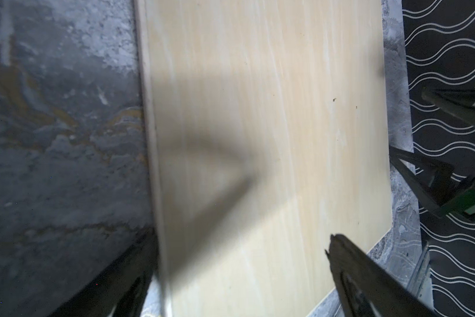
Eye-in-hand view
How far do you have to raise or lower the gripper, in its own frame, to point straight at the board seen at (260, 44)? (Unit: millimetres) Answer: up 79
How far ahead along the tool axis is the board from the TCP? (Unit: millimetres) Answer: 81
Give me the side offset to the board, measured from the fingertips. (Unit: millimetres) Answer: right 11
